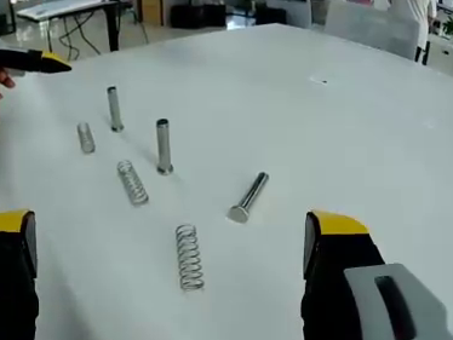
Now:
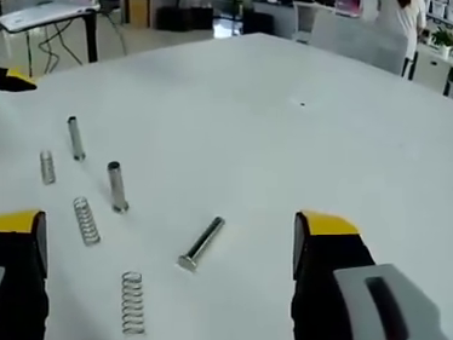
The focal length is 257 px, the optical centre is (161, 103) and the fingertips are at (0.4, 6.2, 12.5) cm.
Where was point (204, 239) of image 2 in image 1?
[253, 190]
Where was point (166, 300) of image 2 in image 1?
[220, 252]
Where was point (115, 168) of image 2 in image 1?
[163, 125]
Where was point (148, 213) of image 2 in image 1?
[191, 175]
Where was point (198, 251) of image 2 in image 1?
[248, 201]
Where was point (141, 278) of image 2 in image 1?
[195, 231]
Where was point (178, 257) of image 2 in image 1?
[230, 208]
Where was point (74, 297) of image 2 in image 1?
[125, 256]
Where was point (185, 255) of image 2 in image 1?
[237, 206]
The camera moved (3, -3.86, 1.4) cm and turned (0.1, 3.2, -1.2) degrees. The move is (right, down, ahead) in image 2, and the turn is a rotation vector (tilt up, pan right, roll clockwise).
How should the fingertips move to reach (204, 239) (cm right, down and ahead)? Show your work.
Same point in image 1: (253, 190)
Lens distortion: too large to triangulate
Depth: about 20.4 cm
Right of the camera: about 3.9 cm
Down from the camera: about 12.1 cm
From the fingertips = (right, down, depth) - fingertips = (3.9, 12.1, 20.4) - (0.4, 6.2, 12.5) = (3.5, 5.9, 7.9) cm
Is that point where the fingertips would close? no
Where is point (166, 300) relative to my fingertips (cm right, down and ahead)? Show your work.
Same point in image 1: (220, 252)
Lens distortion: too large to triangulate
Depth: about 15.4 cm
Right of the camera: about 0.4 cm
Down from the camera: about 15.2 cm
From the fingertips = (right, down, depth) - fingertips = (0.4, 15.2, 15.4) - (0.4, 6.2, 12.5) = (0.0, 9.0, 2.9) cm
Is that point where the fingertips would close? no
